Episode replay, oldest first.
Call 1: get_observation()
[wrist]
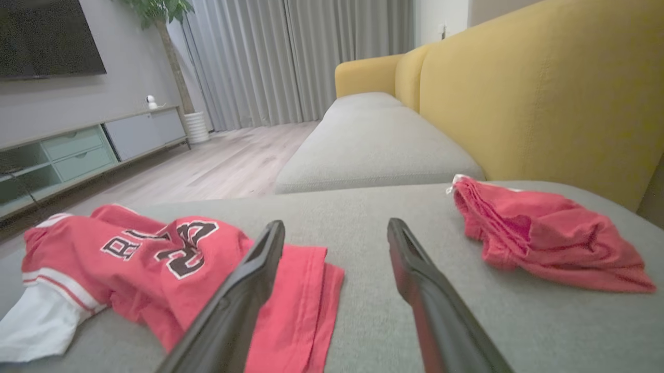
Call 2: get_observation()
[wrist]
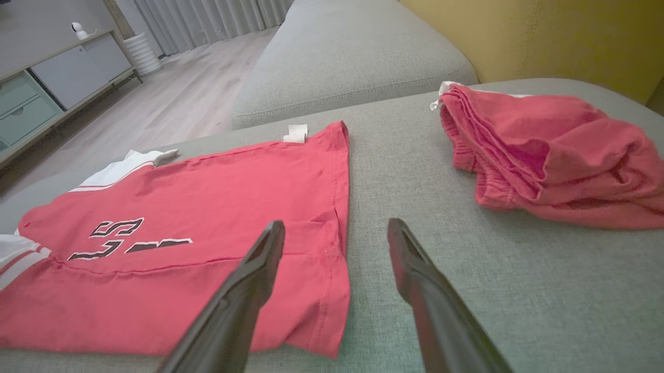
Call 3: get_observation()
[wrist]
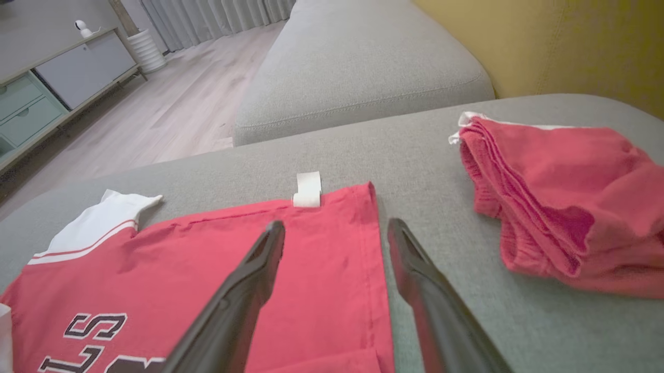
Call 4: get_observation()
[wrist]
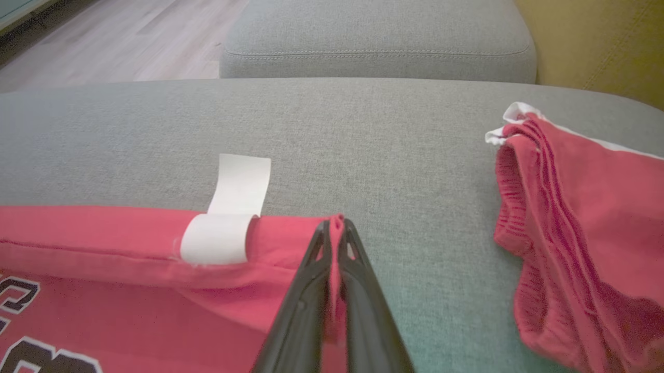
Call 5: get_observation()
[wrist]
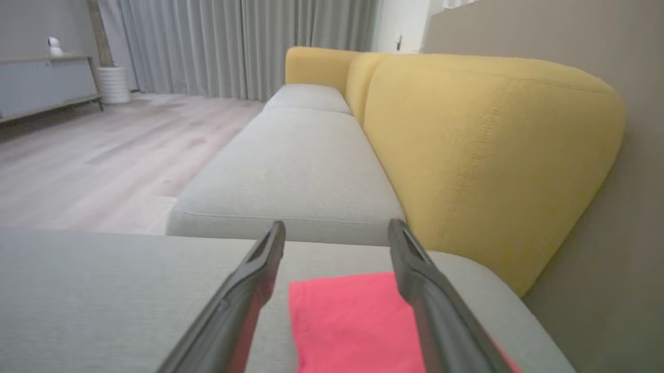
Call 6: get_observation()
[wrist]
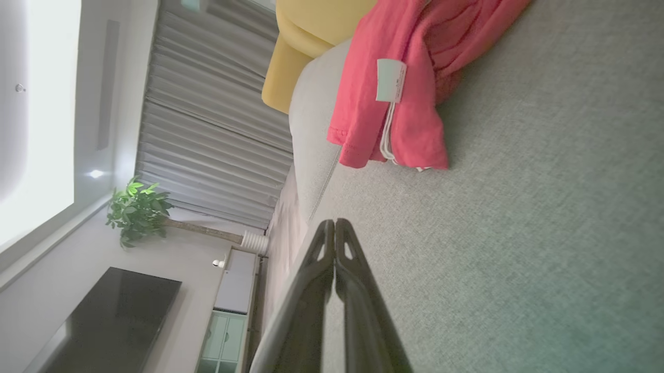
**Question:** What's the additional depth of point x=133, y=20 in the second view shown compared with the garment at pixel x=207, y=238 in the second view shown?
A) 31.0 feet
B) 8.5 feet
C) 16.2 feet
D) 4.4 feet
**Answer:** B)

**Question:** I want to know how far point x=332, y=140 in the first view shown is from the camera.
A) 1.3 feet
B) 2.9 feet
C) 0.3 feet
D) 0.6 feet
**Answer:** B)

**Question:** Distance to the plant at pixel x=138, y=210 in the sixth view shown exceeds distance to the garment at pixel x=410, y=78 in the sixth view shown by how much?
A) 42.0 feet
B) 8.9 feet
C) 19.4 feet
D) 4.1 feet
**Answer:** B)

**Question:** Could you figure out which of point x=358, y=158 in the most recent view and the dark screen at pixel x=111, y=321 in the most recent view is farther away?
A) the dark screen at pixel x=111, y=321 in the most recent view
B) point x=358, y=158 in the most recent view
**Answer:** A)

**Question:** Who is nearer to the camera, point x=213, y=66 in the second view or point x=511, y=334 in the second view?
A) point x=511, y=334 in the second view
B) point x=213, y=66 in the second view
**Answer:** A)

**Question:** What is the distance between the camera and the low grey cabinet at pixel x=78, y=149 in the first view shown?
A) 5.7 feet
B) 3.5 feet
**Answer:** A)

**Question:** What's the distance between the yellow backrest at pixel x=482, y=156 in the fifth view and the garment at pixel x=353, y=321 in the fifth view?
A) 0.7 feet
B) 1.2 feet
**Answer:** B)

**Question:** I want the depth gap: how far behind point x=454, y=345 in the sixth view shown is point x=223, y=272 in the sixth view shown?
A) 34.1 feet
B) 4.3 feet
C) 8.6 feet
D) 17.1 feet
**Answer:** C)

